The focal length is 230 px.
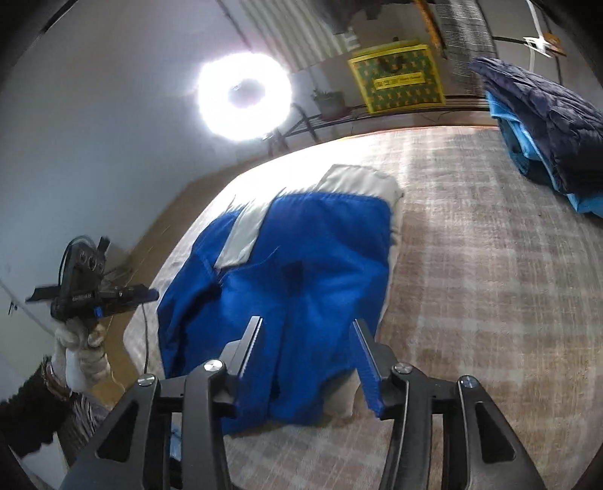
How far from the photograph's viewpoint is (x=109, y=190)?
1741mm

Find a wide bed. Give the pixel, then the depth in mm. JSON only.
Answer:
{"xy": [490, 283], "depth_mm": 163}

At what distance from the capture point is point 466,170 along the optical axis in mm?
263

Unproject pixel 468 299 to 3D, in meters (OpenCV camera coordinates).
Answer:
(0.148, 0.034, 0.168)

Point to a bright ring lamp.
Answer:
(244, 96)

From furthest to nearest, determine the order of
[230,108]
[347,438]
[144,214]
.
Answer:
[144,214] → [230,108] → [347,438]

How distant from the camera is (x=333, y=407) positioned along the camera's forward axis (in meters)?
0.143

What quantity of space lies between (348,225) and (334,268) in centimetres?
4.3

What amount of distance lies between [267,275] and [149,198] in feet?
8.853

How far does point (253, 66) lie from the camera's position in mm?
525

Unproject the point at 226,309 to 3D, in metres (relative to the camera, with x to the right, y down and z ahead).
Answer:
(-0.078, 0.049, 0.225)

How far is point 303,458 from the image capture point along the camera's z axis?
14.5cm

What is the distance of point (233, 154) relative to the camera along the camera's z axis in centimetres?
205.8

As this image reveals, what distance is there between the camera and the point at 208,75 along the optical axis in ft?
1.640

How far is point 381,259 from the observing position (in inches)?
7.47

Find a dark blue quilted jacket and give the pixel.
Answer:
(547, 121)

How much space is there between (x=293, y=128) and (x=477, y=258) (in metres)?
1.219

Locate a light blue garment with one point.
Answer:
[526, 146]

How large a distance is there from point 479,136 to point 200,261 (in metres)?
0.514

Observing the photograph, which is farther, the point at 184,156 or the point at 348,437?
the point at 184,156

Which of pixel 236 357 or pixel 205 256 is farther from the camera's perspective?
pixel 205 256
